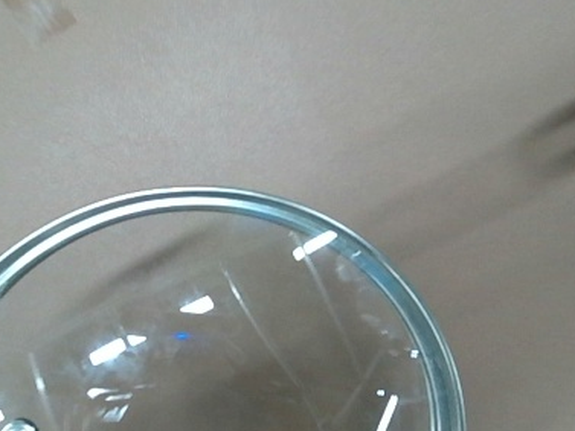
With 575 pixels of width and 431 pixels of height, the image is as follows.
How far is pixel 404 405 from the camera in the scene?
0.780ft

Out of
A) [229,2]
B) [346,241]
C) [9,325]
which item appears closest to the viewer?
[346,241]

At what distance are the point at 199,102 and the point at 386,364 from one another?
145 mm

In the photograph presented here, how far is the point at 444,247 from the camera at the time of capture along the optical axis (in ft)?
0.942

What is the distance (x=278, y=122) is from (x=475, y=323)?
13.5cm

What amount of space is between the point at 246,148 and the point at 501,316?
0.147 m

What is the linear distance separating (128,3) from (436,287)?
0.639ft

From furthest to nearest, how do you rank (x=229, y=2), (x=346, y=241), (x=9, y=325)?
(x=229, y=2)
(x=9, y=325)
(x=346, y=241)

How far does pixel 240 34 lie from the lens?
27.4 centimetres

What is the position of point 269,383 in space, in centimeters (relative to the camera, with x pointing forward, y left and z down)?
(26.5, 0.8, 7.6)

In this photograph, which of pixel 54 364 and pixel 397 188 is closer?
pixel 54 364

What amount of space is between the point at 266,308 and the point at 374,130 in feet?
0.319

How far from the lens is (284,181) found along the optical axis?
0.278 m

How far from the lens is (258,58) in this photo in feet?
0.903

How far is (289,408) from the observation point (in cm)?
26.7

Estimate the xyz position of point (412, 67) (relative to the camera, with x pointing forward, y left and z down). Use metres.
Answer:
(0.283, -0.058, -0.068)

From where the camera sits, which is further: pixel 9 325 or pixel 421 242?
pixel 421 242

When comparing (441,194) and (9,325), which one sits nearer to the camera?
(9,325)

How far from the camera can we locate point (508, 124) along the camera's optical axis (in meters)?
0.289

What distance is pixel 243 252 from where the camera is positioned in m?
0.267

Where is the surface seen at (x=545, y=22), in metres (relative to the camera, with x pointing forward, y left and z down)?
(0.289, -0.120, -0.090)

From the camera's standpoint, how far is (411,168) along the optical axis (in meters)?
0.284

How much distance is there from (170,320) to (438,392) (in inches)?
4.89
